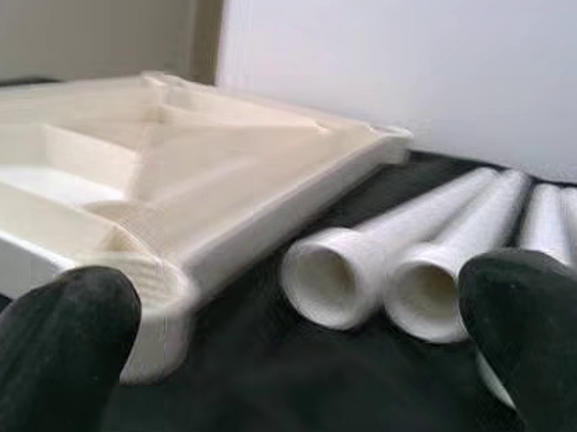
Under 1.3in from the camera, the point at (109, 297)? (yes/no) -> No
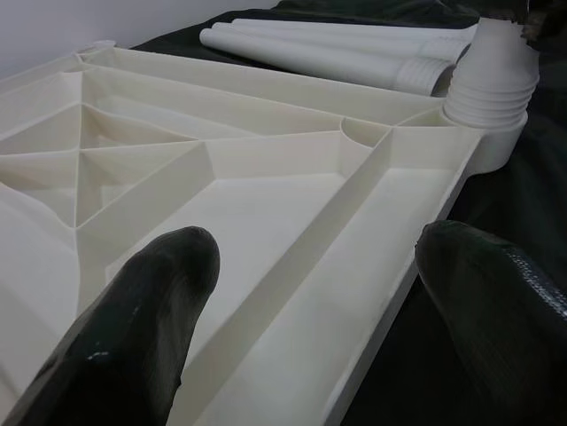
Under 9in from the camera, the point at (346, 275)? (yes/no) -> Yes
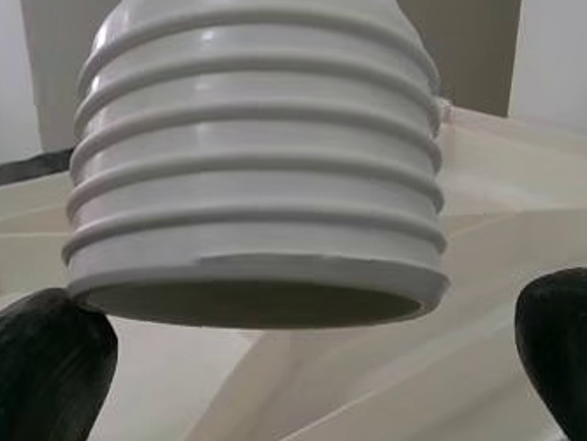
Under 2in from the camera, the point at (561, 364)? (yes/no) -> No
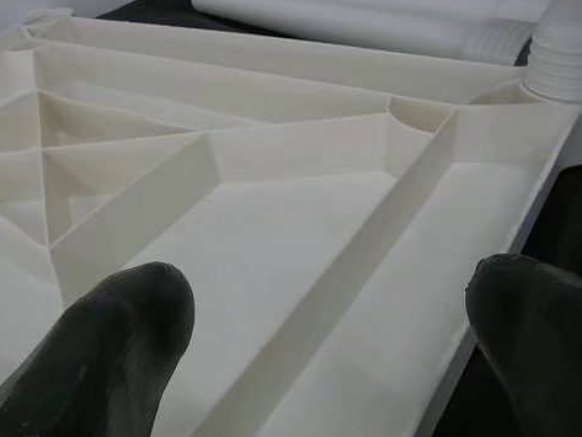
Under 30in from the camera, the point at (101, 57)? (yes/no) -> Yes
